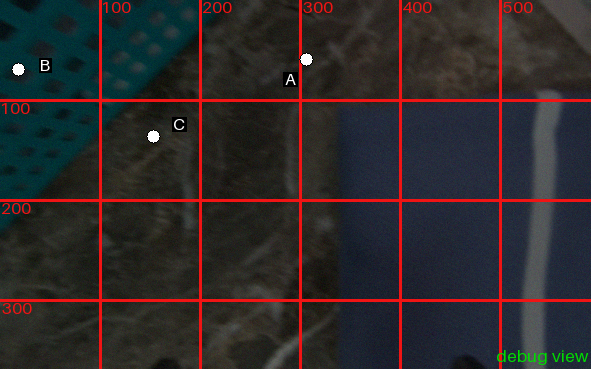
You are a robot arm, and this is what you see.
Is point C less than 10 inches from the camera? Yes
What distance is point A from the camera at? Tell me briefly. 6.0 inches, roughly.
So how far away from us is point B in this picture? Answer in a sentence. Point B sits about 4.1 inches away.
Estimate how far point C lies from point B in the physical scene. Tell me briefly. About 2.4 inches.
